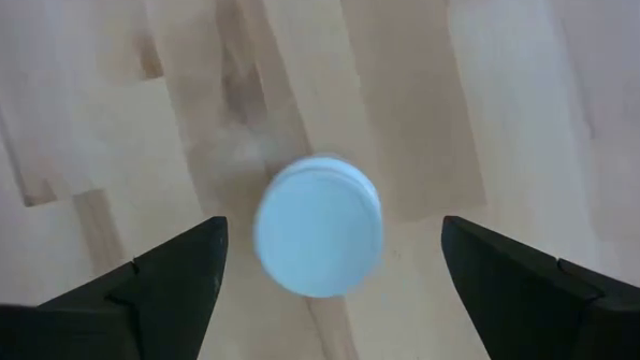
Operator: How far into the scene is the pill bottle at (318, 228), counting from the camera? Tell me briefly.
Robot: 9.4 cm from the camera.
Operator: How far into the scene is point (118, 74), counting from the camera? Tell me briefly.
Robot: 16.1 cm from the camera.
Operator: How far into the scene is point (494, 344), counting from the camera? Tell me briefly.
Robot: 8.5 cm from the camera.
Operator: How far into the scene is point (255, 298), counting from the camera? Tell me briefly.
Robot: 16.9 cm from the camera.
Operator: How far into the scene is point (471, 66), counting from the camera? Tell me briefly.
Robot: 15.6 cm from the camera.
